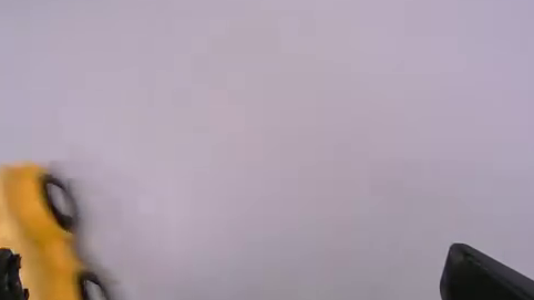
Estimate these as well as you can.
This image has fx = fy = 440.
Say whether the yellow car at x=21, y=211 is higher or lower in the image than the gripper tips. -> higher
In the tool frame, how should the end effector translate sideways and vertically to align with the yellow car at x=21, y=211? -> 88 mm left, then 44 mm down
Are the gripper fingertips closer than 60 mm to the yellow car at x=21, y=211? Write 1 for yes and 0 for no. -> 0
